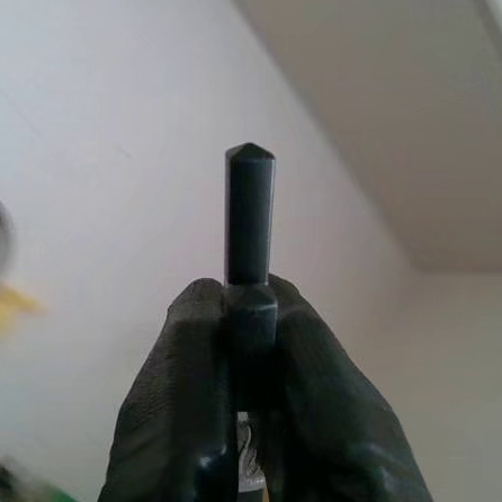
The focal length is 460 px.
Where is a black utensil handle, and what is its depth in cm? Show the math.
Location: (249, 213)
Endpoints: (250, 143), (250, 284)
Span in pixels = 284 - 143 = 141 px
True span ≈ 2.4 cm
Depth = focal length · true span / span in pixels = 460 · 2.4 / 141 = 7.8 cm
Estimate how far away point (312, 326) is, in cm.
7.3
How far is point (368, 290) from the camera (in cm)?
87.1
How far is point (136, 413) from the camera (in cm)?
6.2
